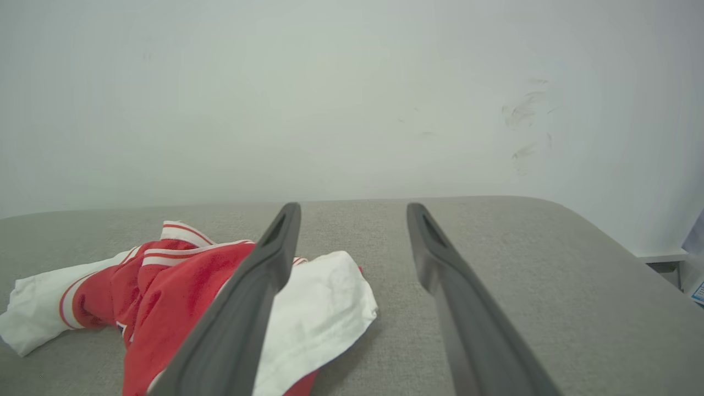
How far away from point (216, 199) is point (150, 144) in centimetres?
18.2

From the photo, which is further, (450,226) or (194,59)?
(194,59)

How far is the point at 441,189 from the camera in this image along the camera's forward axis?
61.2 cm

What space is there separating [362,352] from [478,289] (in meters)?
0.173

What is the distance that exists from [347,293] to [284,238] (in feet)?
0.432

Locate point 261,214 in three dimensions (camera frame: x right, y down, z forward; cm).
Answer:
(-13.7, 3.1, 41.6)

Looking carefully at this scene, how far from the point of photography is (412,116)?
546 mm

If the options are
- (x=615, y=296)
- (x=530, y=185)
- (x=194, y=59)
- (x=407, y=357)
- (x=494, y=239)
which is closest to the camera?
(x=407, y=357)

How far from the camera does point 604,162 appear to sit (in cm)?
57.9

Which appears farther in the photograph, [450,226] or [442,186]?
[442,186]

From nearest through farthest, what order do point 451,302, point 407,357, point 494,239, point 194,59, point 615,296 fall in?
point 451,302 < point 407,357 < point 615,296 < point 494,239 < point 194,59

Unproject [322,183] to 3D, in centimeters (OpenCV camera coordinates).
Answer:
(-6.4, -2.5, 61.4)

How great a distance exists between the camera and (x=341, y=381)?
0.191 metres

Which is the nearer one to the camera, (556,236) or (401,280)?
(401,280)

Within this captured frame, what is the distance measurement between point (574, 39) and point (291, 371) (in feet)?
2.241

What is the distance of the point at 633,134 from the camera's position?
55.0cm

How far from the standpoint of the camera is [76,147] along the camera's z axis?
0.593 m

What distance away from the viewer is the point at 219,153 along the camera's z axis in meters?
0.590

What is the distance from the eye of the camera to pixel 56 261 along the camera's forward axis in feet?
1.063

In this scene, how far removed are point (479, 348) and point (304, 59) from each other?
545 mm

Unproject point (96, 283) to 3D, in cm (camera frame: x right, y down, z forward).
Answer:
(-22.4, 7.9, 22.8)

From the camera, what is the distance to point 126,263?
250mm

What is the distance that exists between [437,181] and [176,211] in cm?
51.8
